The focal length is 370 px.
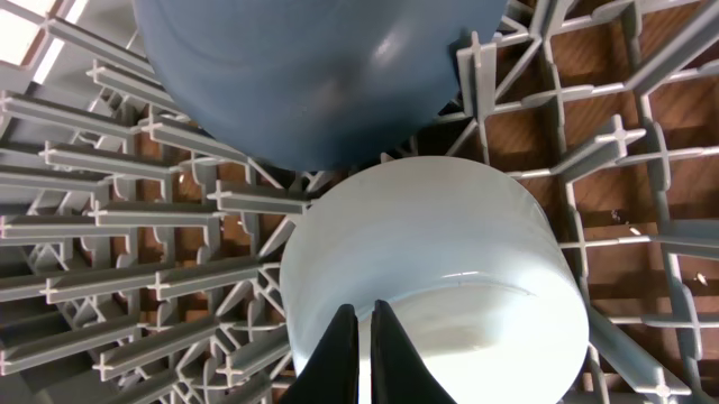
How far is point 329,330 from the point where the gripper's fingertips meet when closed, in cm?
1.6

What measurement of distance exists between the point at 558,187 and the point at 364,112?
11.8 cm

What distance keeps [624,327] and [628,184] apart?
0.074 meters

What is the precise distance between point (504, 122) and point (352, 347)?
0.177 meters

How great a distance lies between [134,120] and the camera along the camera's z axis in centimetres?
29.7

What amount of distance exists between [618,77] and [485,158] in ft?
0.258

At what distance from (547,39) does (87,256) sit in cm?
38.0

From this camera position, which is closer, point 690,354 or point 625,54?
point 690,354

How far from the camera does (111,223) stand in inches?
7.87

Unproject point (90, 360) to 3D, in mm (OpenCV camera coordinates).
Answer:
(-205, 124, 278)

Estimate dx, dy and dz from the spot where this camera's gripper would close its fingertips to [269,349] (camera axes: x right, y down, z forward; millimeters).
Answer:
(-46, 45, 99)

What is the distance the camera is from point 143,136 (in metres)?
0.294

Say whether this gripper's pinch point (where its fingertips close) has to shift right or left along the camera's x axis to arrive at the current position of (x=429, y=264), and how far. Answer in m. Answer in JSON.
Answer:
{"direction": "right", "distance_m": 0.021}

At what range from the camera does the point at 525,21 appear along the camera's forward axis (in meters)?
0.205

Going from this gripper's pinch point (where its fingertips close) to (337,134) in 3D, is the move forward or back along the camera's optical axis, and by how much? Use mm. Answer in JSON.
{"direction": "forward", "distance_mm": 72}

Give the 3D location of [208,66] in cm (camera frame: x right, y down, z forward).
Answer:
(-6.6, -6.0, 16.3)

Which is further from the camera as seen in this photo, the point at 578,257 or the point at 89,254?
the point at 89,254

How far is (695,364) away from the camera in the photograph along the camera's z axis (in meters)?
0.171

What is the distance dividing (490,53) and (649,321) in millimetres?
154

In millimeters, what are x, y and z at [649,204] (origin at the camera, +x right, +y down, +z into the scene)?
(150, 2, 184)

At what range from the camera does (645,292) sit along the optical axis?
0.183m

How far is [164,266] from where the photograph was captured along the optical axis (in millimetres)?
269

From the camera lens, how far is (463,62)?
0.146 m

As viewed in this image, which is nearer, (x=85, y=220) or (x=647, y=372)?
(x=647, y=372)

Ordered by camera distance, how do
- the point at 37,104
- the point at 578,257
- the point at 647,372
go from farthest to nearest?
1. the point at 37,104
2. the point at 578,257
3. the point at 647,372

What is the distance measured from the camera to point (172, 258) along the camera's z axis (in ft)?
0.905

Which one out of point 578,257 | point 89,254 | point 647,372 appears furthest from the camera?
point 89,254
